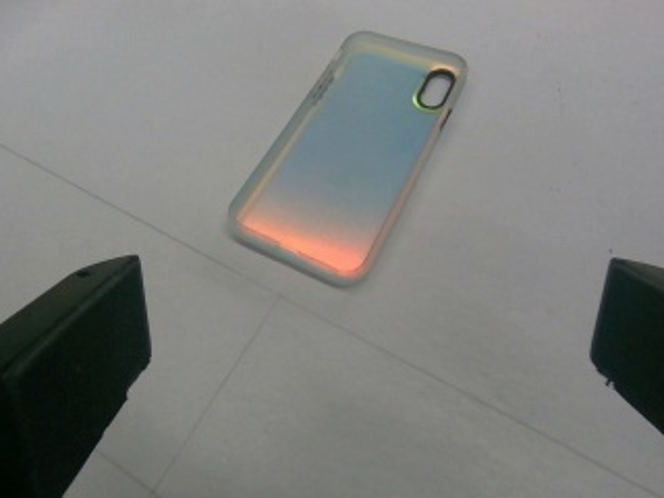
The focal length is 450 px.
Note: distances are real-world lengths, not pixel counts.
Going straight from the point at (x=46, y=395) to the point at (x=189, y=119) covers 22.3 cm.
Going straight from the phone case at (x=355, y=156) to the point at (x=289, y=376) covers 11.7 cm.
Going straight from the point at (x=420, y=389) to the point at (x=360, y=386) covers 2.5 cm.
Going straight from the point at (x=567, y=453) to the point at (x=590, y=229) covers 10.0 cm.
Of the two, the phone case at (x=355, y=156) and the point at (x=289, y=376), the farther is the phone case at (x=355, y=156).
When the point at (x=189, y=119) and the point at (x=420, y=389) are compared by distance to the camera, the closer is the point at (x=420, y=389).
